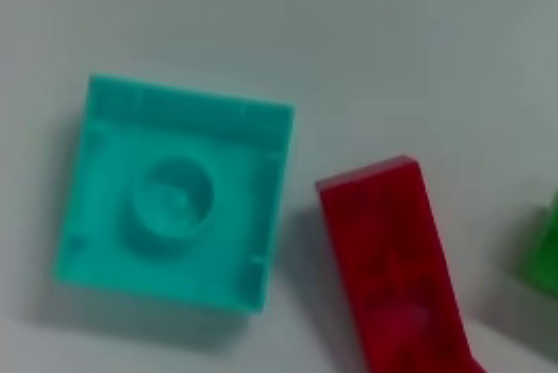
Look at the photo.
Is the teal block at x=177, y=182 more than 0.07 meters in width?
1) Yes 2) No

2)

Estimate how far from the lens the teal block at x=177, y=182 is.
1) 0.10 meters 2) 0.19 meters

2)

